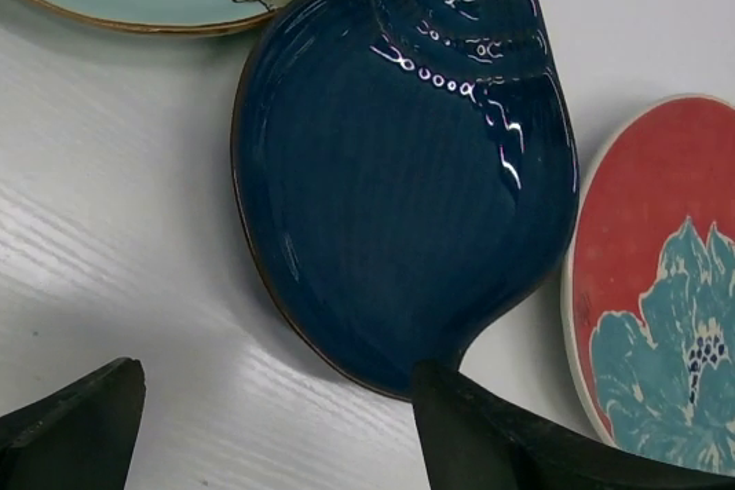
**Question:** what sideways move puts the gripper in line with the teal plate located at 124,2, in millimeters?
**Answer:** Just about 51 mm left.

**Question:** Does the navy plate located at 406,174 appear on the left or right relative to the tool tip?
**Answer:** The navy plate located at 406,174? right.

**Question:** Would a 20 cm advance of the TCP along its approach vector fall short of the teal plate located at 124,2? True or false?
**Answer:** False

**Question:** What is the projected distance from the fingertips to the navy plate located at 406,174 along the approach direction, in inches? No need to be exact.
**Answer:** 4 in.

